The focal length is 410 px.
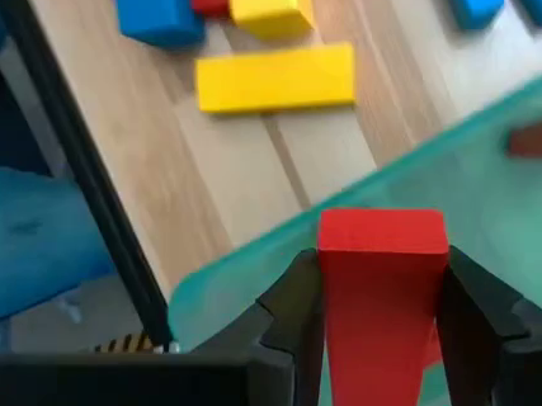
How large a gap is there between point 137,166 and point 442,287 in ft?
0.641

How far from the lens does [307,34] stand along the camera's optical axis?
0.195 m

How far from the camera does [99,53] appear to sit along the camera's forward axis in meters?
0.236

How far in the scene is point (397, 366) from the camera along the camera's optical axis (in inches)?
4.40

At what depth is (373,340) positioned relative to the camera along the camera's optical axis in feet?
0.349

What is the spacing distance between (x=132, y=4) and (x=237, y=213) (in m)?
0.108

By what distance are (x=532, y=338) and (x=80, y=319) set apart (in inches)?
47.99

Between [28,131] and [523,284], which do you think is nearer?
[523,284]

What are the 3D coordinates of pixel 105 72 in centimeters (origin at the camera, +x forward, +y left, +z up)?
(23.7, 8.8, 7.1)

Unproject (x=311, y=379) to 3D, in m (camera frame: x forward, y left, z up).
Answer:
(0.087, -0.009, -0.037)

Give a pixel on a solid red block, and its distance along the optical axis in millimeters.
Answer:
(381, 301), 96 millimeters

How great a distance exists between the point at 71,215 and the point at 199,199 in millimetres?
429

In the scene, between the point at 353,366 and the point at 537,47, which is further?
the point at 537,47

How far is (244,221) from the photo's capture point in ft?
0.727

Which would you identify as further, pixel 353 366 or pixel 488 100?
pixel 488 100

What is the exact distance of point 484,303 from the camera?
7.0 cm

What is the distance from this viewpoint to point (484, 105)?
0.172 m

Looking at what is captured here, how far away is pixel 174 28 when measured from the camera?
0.190 metres
